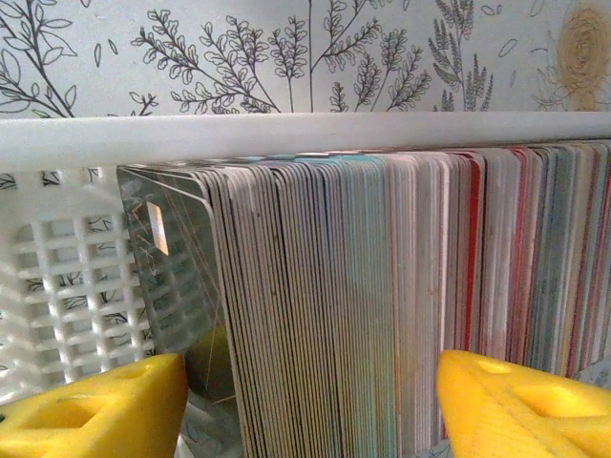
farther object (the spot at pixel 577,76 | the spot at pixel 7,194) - The spot at pixel 577,76
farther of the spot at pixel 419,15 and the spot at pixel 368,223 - The spot at pixel 419,15
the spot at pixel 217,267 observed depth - 6.6 cm
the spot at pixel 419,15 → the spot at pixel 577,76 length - 10.7 cm
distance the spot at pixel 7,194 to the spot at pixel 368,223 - 9.2 cm
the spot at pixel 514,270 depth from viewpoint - 10.6 cm
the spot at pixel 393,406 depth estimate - 9.6 cm
